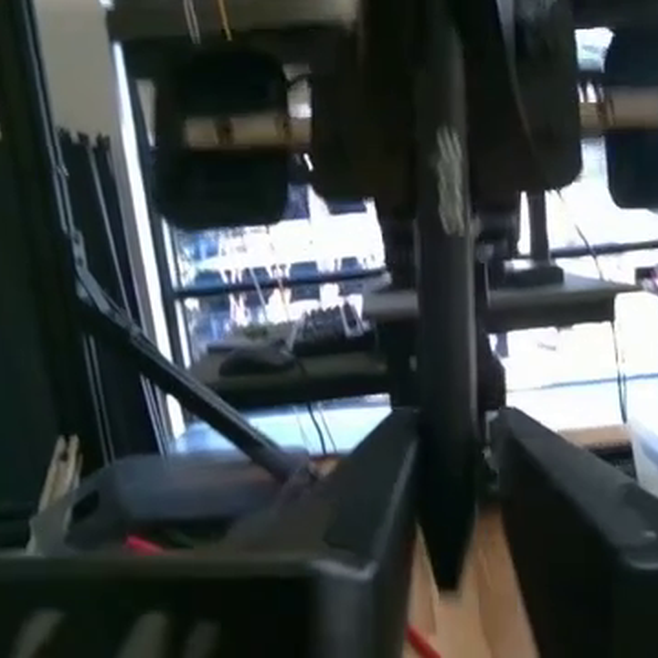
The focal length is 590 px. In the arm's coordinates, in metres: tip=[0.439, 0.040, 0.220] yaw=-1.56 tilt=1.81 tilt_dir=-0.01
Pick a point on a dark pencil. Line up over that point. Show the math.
Dark pencil: pixel (446, 350)
Spot straight below the gripper: (464, 430)
Gap right in the picture ~ -0.003 m
Gap up in the picture ~ -0.006 m (measured parallel to the ground, though from here the point appears above the landing spot)
Picture right, in the arm's axes = (cos(yaw), sin(yaw)) = (cos(-1.56), sin(-1.56)) = (0.011, -1.000)
Picture up, in the arm's axes = (-sin(yaw), cos(yaw)) = (1.000, 0.011)
Move = gap right * picture right + gap up * picture up = -0.003 * (0.011, -1.000) + (-0.006) * (1.000, 0.011) = (-0.006, 0.003) m
New position = tip + move = (0.439, 0.040) + (-0.006, 0.003) = (0.433, 0.043) m
Distance to move = sqrt((-0.006)**2 + 0.003**2) = 0.007 m
Lined up before moving (within 0.02 m)? 0.007 < 0.02, so yes
